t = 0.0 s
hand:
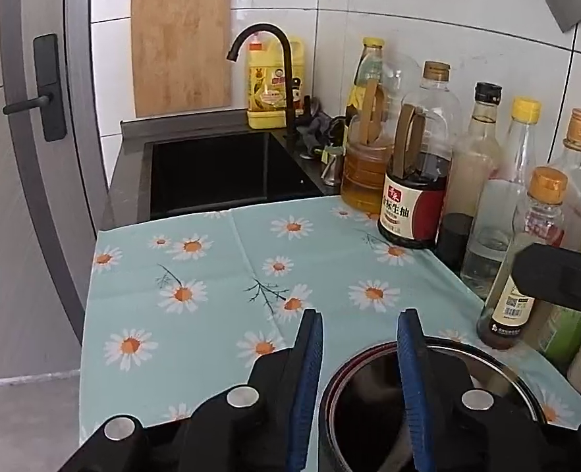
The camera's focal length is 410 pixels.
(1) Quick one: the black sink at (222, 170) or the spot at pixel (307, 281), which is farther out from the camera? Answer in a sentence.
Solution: Seen from the camera, of the spot at pixel (307, 281) and the black sink at (222, 170) the further one is the black sink at (222, 170).
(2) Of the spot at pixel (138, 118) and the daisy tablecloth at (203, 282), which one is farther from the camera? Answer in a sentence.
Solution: When the daisy tablecloth at (203, 282) and the spot at pixel (138, 118) are compared by camera distance, the farther is the spot at pixel (138, 118).
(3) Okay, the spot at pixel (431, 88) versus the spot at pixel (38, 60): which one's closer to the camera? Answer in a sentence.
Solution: For the spot at pixel (431, 88) versus the spot at pixel (38, 60), closer to the camera is the spot at pixel (431, 88).
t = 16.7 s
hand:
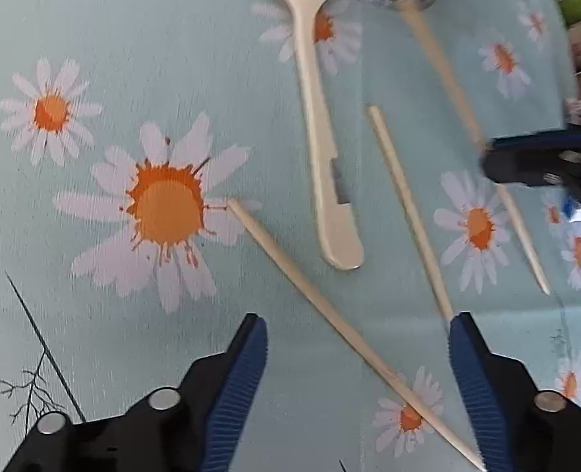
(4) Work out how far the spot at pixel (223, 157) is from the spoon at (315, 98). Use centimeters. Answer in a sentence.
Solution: The 3D distance between the spot at pixel (223, 157) and the spoon at (315, 98) comes to 4.5 centimeters.
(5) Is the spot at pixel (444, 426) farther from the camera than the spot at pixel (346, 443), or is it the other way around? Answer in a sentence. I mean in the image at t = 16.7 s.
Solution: Between the spot at pixel (346, 443) and the spot at pixel (444, 426), the one that lies farther from the camera is the spot at pixel (444, 426).
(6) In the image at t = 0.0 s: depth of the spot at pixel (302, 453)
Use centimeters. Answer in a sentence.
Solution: The spot at pixel (302, 453) appears at a camera distance of 7.5 centimeters.
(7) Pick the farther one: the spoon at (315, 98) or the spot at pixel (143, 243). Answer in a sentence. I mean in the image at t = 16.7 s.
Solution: Ranking the spoon at (315, 98) and the spot at pixel (143, 243) by depth, the farther comes out as the spoon at (315, 98).
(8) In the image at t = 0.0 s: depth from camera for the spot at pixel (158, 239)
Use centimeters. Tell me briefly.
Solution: The spot at pixel (158, 239) sits 58.0 centimeters from the camera.
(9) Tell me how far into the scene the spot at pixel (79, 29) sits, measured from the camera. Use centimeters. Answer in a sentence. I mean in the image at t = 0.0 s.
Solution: The distance from the camera to the spot at pixel (79, 29) is 82.3 centimeters.
